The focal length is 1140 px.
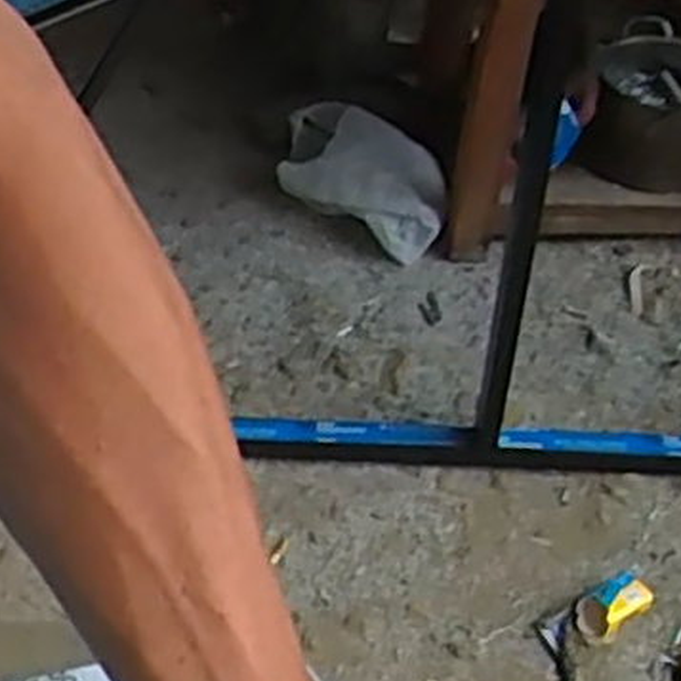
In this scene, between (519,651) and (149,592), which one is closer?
(149,592)

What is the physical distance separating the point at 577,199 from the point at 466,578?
70.3 centimetres

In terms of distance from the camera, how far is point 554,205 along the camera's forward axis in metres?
1.81

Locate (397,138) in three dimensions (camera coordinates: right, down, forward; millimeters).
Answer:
(89, -315, 1772)

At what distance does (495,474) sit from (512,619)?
8.42 inches

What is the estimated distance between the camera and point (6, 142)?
0.835ft

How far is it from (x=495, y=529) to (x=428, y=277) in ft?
1.56

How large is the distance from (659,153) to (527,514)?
647 millimetres

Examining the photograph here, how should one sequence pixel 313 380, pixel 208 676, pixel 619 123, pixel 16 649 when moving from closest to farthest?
pixel 208 676, pixel 16 649, pixel 313 380, pixel 619 123

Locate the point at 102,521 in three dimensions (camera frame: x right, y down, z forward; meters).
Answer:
(-0.055, 0.042, 0.261)

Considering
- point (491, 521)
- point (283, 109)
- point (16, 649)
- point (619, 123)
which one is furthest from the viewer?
point (283, 109)

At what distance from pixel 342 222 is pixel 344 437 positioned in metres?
0.41

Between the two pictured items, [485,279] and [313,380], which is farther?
[485,279]

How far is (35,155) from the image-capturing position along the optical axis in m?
0.26

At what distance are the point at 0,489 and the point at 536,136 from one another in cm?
155.1

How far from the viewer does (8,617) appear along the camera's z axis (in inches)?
51.06

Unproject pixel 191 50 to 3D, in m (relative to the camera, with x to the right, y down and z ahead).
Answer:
(-0.275, -0.536, 2.097)

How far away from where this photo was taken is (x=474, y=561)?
1.41 meters

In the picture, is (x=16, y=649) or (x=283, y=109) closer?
(x=16, y=649)

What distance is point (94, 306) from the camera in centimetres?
25.9

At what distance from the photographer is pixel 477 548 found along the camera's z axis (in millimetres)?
1419

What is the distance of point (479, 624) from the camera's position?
1.33 meters

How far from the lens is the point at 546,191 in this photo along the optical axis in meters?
1.81
